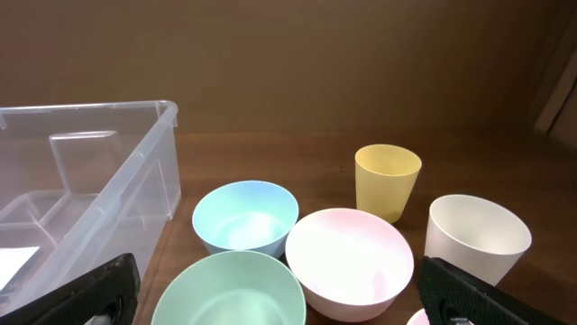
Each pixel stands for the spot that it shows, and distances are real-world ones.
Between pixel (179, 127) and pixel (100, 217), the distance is 44 cm.
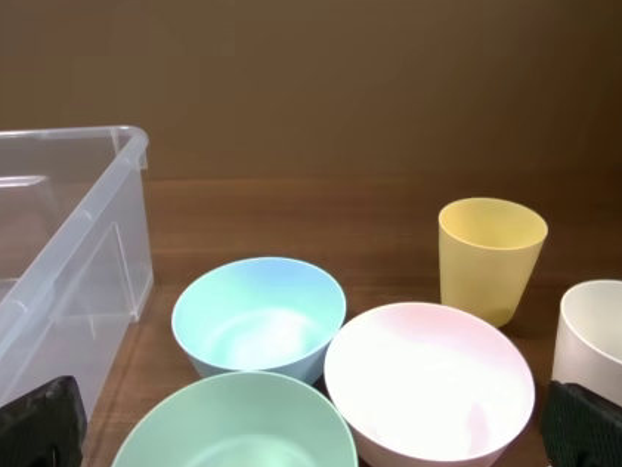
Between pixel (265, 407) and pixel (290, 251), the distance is 22 cm.
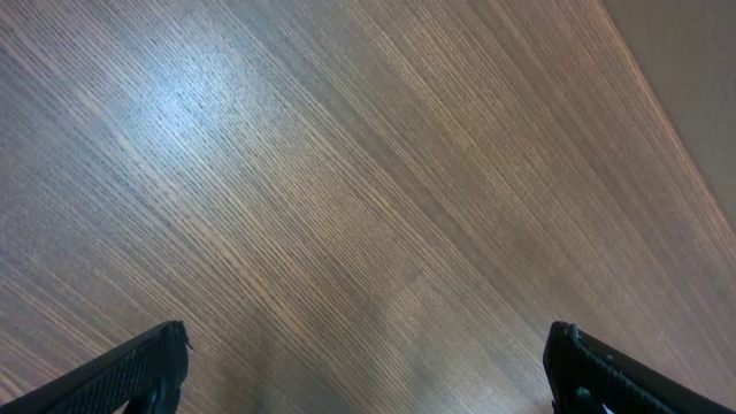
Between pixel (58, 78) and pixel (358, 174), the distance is 19 cm.
